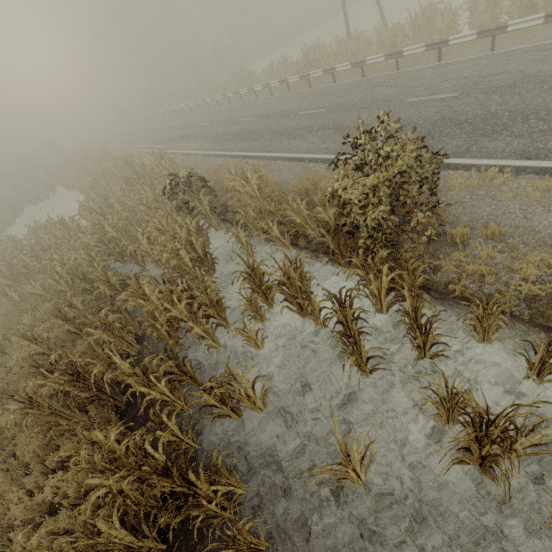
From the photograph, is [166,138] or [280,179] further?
[166,138]

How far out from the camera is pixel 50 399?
5.99 m

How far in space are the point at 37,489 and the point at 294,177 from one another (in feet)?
36.1

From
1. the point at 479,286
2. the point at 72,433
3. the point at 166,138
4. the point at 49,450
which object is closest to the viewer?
the point at 479,286

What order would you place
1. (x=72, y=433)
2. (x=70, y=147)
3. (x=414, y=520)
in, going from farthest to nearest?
(x=70, y=147), (x=72, y=433), (x=414, y=520)

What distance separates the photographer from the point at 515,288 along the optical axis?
15.9 ft

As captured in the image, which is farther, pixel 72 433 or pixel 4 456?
pixel 4 456

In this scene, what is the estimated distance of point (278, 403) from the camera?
5.40m

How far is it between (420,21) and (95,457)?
1984cm

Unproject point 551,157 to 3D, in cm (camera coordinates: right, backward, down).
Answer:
(599, -619, -258)

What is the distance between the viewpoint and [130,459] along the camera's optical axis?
392 centimetres

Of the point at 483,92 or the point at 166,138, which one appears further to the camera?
the point at 166,138

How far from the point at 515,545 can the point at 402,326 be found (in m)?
3.12

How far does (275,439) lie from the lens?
16.3 ft

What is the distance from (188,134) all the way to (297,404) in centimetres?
2294

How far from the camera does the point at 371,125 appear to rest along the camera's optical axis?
10.6 metres

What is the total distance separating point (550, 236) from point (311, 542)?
6.39 meters

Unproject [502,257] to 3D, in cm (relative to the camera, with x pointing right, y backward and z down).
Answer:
(418, -525, -34)

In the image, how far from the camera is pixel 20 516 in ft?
17.2

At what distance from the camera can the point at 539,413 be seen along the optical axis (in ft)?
12.9

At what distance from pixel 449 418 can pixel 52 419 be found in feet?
24.5

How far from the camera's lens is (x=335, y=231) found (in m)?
6.14

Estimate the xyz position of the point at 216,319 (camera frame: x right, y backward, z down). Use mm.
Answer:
(-1431, -6880, 1042)
